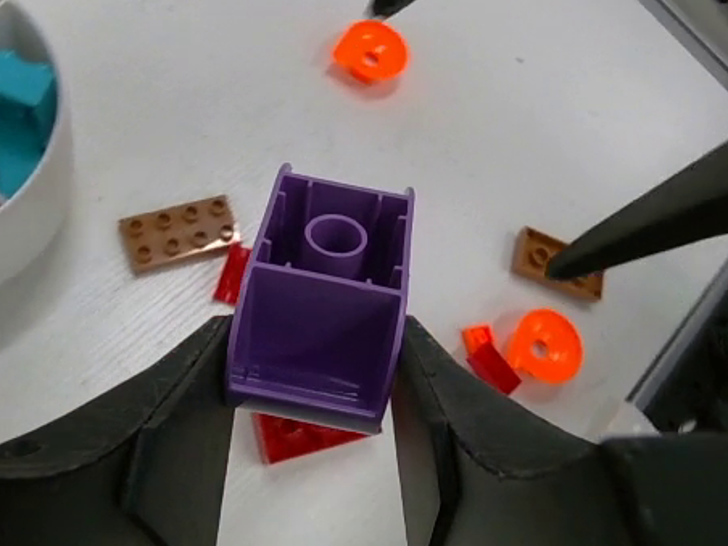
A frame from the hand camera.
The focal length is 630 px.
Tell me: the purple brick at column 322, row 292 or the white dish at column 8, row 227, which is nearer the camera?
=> The purple brick
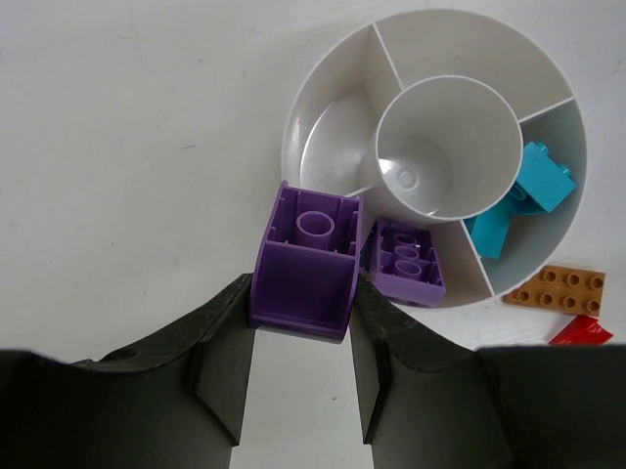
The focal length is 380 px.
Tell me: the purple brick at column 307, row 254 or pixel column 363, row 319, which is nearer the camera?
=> Pixel column 363, row 319
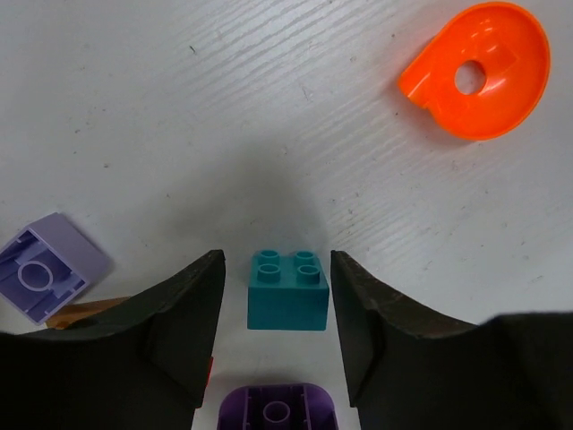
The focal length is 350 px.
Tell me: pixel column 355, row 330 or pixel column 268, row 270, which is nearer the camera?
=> Pixel column 355, row 330
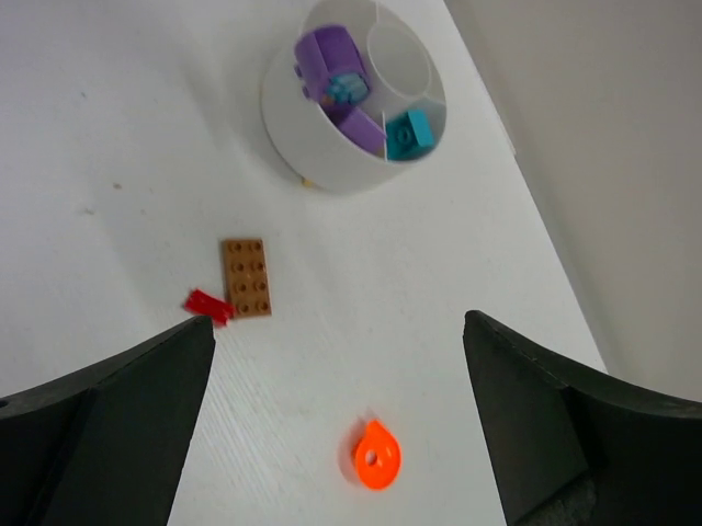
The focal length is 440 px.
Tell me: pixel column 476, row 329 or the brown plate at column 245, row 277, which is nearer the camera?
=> Pixel column 476, row 329
